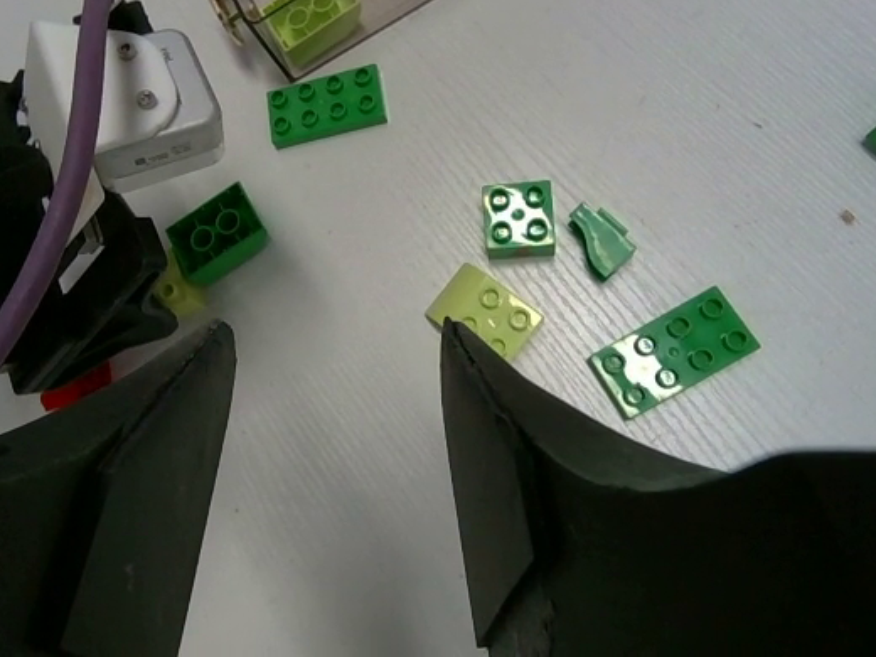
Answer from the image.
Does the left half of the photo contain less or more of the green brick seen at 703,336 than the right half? less
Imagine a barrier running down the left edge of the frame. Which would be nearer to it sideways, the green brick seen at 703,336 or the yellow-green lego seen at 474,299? the yellow-green lego
